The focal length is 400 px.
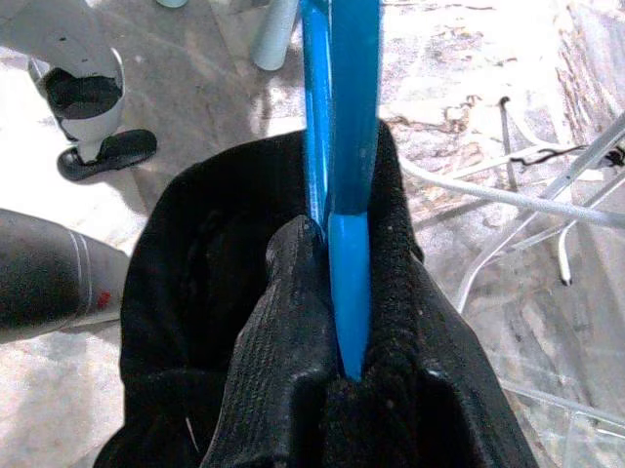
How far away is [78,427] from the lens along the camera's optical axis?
0.70 metres

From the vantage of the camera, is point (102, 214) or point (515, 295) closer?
point (102, 214)

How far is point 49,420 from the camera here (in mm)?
691

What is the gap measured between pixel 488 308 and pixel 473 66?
0.70 meters

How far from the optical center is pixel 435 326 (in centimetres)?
6.1

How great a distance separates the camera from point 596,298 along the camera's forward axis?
46.56 inches

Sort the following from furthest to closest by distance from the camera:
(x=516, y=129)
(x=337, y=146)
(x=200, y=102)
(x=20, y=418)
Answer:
1. (x=516, y=129)
2. (x=200, y=102)
3. (x=20, y=418)
4. (x=337, y=146)

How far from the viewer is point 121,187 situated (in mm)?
795

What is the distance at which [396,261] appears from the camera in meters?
0.06

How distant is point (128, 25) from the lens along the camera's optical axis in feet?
2.79

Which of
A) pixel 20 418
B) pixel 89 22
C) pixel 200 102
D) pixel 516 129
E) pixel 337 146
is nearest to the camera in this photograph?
pixel 337 146

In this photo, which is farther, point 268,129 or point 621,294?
point 621,294

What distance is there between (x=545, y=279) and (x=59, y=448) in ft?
3.98

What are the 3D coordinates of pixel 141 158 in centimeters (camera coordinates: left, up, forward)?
(34.6, 14.8, 80.7)

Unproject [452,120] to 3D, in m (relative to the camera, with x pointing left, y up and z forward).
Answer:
(-0.398, 0.311, 1.109)

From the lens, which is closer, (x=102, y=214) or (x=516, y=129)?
(x=102, y=214)

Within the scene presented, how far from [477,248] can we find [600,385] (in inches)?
21.67

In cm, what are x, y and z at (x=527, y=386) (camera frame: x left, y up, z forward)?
(-57.4, -41.2, 104.4)

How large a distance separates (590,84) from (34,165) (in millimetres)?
1624

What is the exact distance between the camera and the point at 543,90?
1252 millimetres

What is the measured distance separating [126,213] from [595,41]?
1.61m

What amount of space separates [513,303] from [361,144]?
116.6 cm

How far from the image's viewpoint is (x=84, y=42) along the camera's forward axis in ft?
1.33
